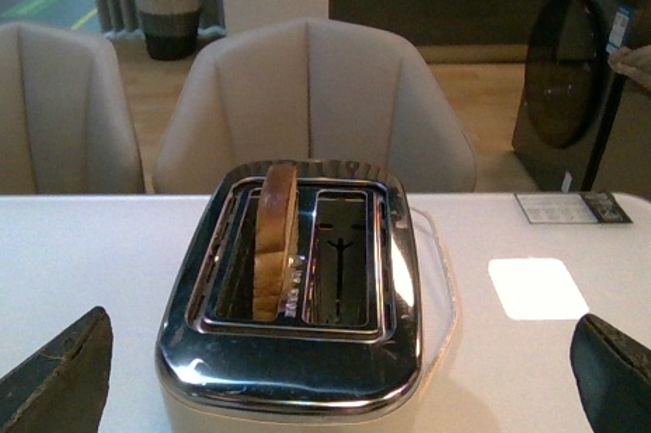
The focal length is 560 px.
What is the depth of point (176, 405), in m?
0.30
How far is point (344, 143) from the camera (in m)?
0.93
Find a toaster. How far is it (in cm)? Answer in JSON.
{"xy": [295, 353], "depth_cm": 29.8}
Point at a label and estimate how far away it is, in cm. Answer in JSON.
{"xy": [574, 209], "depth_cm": 74.4}
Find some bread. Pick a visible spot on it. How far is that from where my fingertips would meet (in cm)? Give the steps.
Where the fingertips would meet: at (338, 330), depth: about 10.0 cm
Bread: at (277, 233), depth: about 34.7 cm
Forward = object depth - fingertip depth = 34.7 - 10.0 = 24.7 cm
Right of the fingertips: about -1.9 cm
Down from the fingertips: about -0.5 cm
Straight-line distance = sqrt(forward^2 + right^2 + down^2) = sqrt(24.7^2 + (-1.9)^2 + (-0.5)^2) = 24.8 cm
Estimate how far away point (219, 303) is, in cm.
33.7
